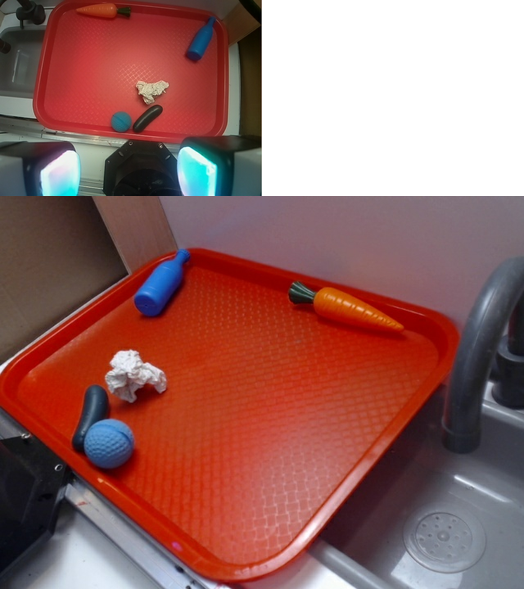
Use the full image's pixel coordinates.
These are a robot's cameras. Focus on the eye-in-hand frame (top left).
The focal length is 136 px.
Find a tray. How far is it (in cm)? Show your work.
Position in the image: (81, 61)
Endpoints: (39, 60), (228, 79)
Span in the image = √((228 - 39)² + (79 - 60)²) = 190 px
Real span ≈ 42.3 cm
Depth = focal length · real span / span in the image = 136 · 42.3 / 190 = 30.3 cm
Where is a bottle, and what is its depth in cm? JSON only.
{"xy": [201, 40], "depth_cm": 28.5}
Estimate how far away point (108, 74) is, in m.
0.30
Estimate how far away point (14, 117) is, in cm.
31.4
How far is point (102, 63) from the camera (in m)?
0.31
